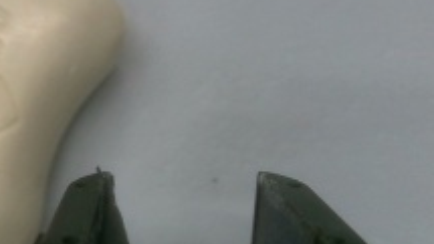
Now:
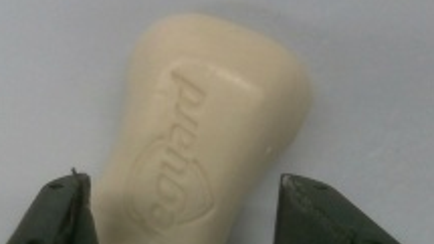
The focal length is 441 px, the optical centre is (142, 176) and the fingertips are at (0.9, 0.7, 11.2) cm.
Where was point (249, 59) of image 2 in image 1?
out of view
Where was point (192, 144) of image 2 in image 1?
out of view
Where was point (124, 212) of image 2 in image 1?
out of view
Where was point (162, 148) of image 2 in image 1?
out of view
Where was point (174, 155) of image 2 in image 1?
out of view
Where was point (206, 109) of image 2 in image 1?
[11, 29]
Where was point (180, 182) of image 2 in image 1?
out of view
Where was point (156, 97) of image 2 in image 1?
out of view
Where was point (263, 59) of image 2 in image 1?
out of view
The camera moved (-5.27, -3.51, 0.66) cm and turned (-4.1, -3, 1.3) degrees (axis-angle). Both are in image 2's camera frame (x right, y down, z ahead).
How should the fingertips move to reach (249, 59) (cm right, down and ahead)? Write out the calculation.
Match in image 1: out of view, so can't triangulate
Estimated depth ~ 12.6 cm
Right of the camera = (x - centre x) * depth / focal length = (249 - 142) * 12.6 / 441 = 3.1 cm
Down from the camera = (y - centre y) * depth / focal length = (59 - 176) * 12.6 / 441 = -3.3 cm
From the fingertips = (right, down, depth) - fingertips = (3.1, -3.3, 12.6) - (0.9, 0.7, 11.2) = (2.2, -4.0, 1.4) cm
Between the fingers? no
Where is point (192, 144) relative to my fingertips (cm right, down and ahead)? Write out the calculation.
Match in image 1: out of view, so can't triangulate
Estimated depth ~ 12.8 cm
Right of the camera = (x - centre x) * depth / focal length = (192 - 142) * 12.8 / 441 = 1.5 cm
Down from the camera = (y - centre y) * depth / focal length = (144 - 176) * 12.8 / 441 = -0.9 cm
From the fingertips = (right, down, depth) - fingertips = (1.5, -0.9, 12.8) - (0.9, 0.7, 11.2) = (0.6, -1.6, 1.6) cm
Between the fingers? no
